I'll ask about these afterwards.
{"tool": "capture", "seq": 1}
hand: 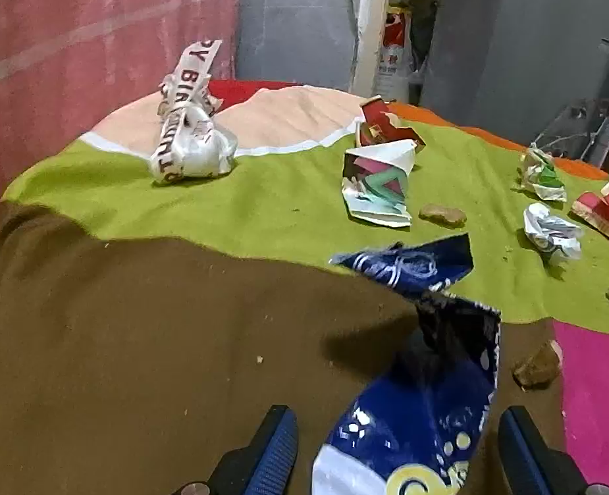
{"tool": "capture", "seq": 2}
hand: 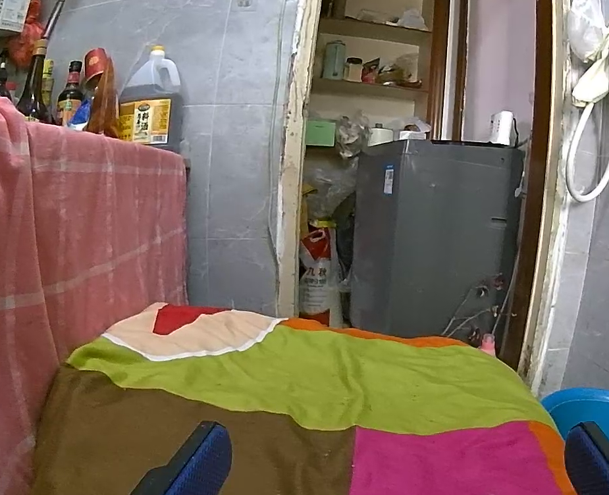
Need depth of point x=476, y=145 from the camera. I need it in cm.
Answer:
About 128.5 cm
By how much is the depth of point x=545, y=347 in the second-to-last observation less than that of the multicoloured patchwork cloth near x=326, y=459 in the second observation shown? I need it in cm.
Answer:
13.7 cm
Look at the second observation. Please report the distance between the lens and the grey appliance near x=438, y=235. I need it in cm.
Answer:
About 131.7 cm
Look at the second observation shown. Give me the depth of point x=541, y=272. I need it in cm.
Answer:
About 99.9 cm
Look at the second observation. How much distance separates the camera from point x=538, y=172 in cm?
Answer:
About 101.0 cm
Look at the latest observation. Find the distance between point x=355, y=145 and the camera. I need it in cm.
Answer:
About 201.5 cm
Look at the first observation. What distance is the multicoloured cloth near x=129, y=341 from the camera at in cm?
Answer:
About 12.8 cm
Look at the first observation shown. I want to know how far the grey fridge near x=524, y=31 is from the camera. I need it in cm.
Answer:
About 88.6 cm
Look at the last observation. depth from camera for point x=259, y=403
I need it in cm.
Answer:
About 33.2 cm
